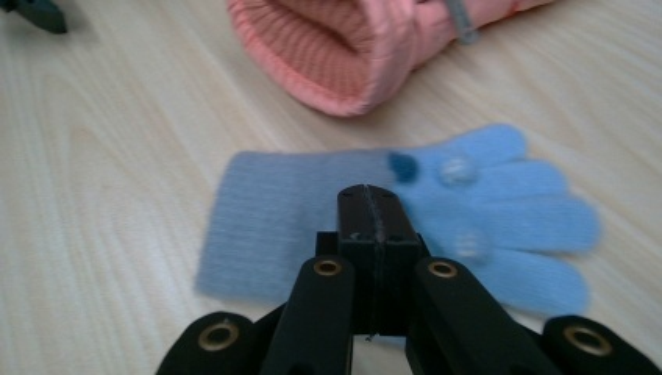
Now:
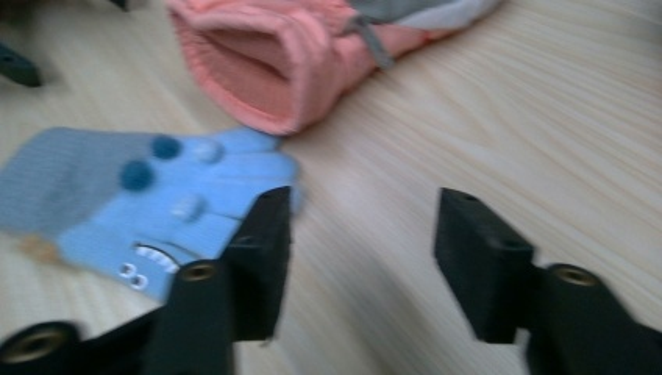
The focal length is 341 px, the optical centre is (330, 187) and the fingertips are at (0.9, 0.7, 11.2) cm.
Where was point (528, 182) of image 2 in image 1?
[622, 194]
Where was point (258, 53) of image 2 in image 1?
[322, 16]
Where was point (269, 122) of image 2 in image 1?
[328, 100]
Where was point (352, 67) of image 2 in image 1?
[429, 41]
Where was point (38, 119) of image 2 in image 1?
[65, 72]
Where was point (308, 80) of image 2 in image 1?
[386, 55]
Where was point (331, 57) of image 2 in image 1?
[412, 27]
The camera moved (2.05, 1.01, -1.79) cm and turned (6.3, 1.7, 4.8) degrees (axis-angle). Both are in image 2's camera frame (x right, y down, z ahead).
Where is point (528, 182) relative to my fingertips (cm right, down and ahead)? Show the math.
Match in image 1: (622, 194)
Lens distortion: small
Without the rotation = (622, 194) rotated by (-6.3, -1.7, -4.8) degrees = (607, 207)
Parallax in x = 607 - 528 = 79 px
Pixels from centre = 607 - 330 = 277 px
Depth = (focal length * move right - pixels from centre * move ahead) / parallax = (341 * 2.05 - 277 * (-1.79)) / 79 = (699.05 - (-495.83)) / 79 = 1194.88 / 79 = 15.1 cm
Right of the camera = (x - centre x) * depth / focal length = (528 - 330) * 15.1 / 341 = 8.8 cm
Down from the camera = (y - centre y) * depth / focal length = (182 - 187) * 15.1 / 341 = -0.2 cm
Offset = (right, down, depth) - fingertips = (8.8, -0.2, 15.1) - (0.9, 0.7, 11.2) = (7.9, -0.9, 3.9) cm
Between the fingers? no
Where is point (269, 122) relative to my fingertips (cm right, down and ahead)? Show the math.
Match in image 1: (328, 100)
Lens distortion: small
Without the rotation = (328, 100) rotated by (-6.3, -1.7, -4.8) degrees = (312, 140)
Parallax in x = 312 - 269 = 43 px
Pixels from centre = 312 - 330 = -18 px
Depth = (focal length * move right - pixels from centre * move ahead) / parallax = (341 * 2.05 - (-18) * (-1.79)) / 43 = (699.05 - 32.22) / 43 = 666.83 / 43 = 15.5 cm
Right of the camera = (x - centre x) * depth / focal length = (269 - 330) * 15.5 / 341 = -2.8 cm
Down from the camera = (y - centre y) * depth / focal length = (122 - 187) * 15.5 / 341 = -3.0 cm
Offset = (right, down, depth) - fingertips = (-2.8, -3.0, 15.5) - (0.9, 0.7, 11.2) = (-3.7, -3.7, 4.3) cm
Between the fingers? no
